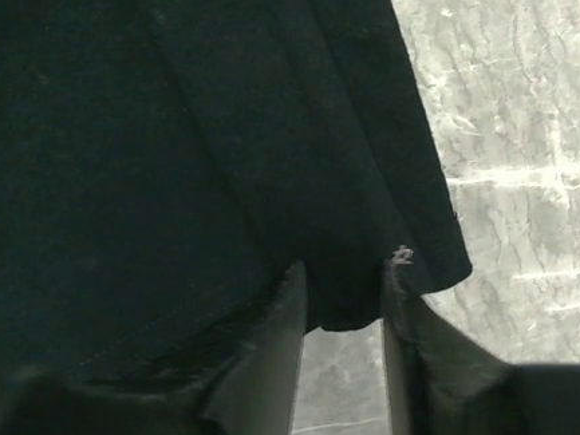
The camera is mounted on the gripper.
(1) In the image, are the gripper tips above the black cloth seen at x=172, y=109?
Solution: no
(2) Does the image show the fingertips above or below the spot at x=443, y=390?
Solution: above
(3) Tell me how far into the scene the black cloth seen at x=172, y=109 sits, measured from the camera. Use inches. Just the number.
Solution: 5.6
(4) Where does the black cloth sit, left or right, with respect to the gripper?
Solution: left
